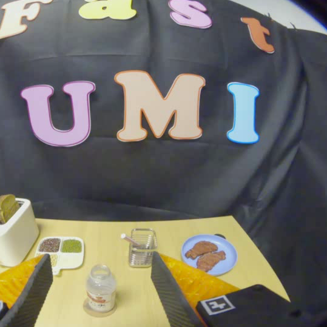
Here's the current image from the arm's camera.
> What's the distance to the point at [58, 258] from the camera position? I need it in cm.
It's about 44.8 cm away.
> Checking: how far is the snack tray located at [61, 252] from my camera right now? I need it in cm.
The depth is 47.6 cm.
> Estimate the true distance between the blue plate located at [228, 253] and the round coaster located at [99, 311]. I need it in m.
Roughly 0.435 m in a straight line.
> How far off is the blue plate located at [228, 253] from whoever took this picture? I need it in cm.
That's 56.6 cm.
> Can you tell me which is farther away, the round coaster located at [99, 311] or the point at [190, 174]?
The farther one is the point at [190, 174].
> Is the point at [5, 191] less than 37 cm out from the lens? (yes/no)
no
